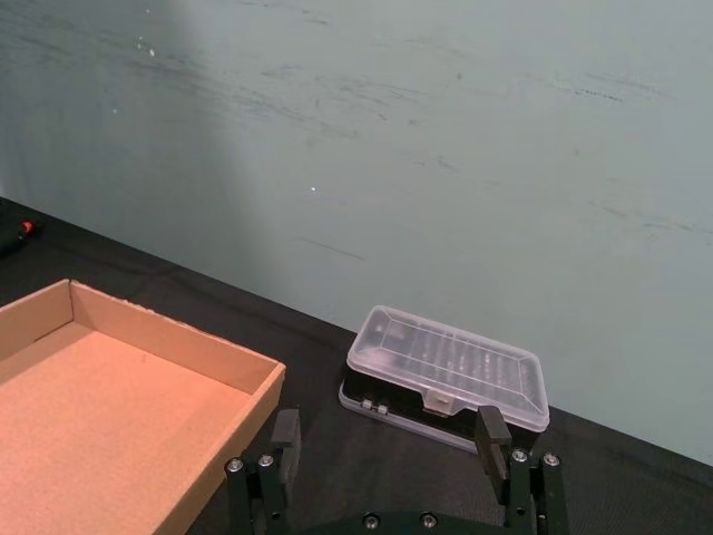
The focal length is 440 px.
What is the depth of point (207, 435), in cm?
30.0
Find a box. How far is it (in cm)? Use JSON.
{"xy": [421, 373], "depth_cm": 34.2}
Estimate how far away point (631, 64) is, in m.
0.496
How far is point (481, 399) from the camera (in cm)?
32.6
